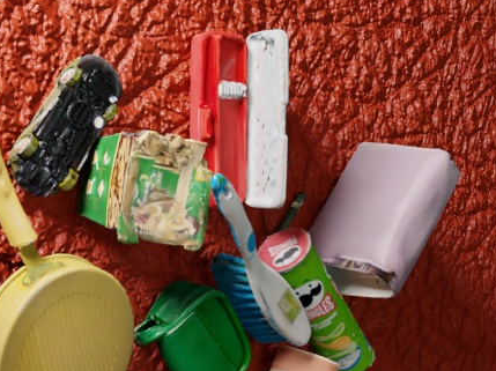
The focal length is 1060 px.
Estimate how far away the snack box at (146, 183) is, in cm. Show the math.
Edges: (79, 201), (209, 200)
True size: about 13.7 cm
Size in pixels = sqrt((209 - 79)^2 + (201 - 200)^2) = 130 px
Distance = focal length * true size / size in pixels = 1060 * 13.7 / 130 = 111.7 cm
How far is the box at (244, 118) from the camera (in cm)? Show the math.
Edges: (257, 32), (257, 208)
True size: about 20.2 cm
Size in pixels = 208 - 32 = 176 px
Distance = focal length * true size / size in pixels = 1060 * 20.2 / 176 = 121.7 cm
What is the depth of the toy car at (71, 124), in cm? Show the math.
Edges: (110, 64), (26, 191)
True size: about 15.6 cm
Size in pixels = sqrt((110 - 26)^2 + (191 - 64)^2) = 152 px
Distance = focal length * true size / size in pixels = 1060 * 15.6 / 152 = 108.8 cm
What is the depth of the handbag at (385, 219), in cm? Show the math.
Edges: (423, 147), (343, 294)
True size: about 21.7 cm
Size in pixels = sqrt((423 - 343)^2 + (294 - 147)^2) = 167 px
Distance = focal length * true size / size in pixels = 1060 * 21.7 / 167 = 137.7 cm
